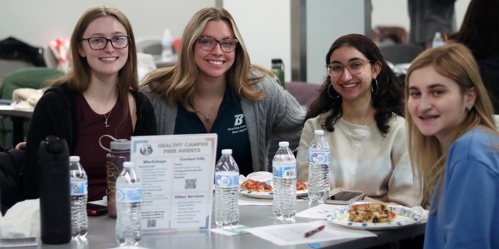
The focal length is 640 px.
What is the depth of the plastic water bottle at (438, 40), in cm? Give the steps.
Endpoints: (437, 31), (437, 47)
Physical size: about 15.5 cm
Apparent size = 47 - 31 = 16 px
Distance = focal length * physical size / apparent size = 640 * 15.5 / 16 = 620.0 cm
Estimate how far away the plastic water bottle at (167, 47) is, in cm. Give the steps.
Endpoints: (167, 29), (167, 61)
Physical size: about 38.8 cm
Apparent size = 61 - 29 = 32 px
Distance = focal length * physical size / apparent size = 640 * 38.8 / 32 = 776.0 cm
